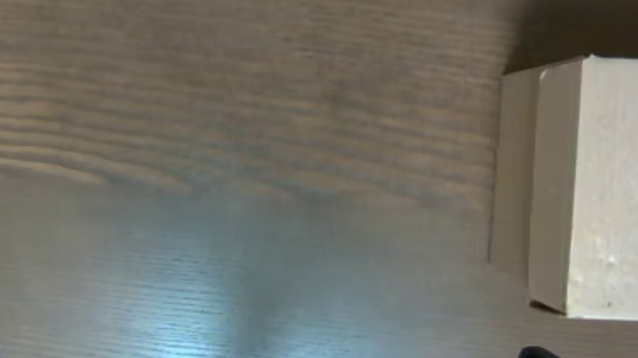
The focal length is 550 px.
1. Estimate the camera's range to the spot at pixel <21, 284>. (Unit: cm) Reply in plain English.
Maybe 37.3 centimetres.
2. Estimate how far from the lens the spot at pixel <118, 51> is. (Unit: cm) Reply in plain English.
The depth is 36.8 centimetres.
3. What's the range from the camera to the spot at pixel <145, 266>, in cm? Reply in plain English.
Looks like 38.2 centimetres.
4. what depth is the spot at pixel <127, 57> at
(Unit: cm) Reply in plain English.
Maybe 36.9 centimetres.
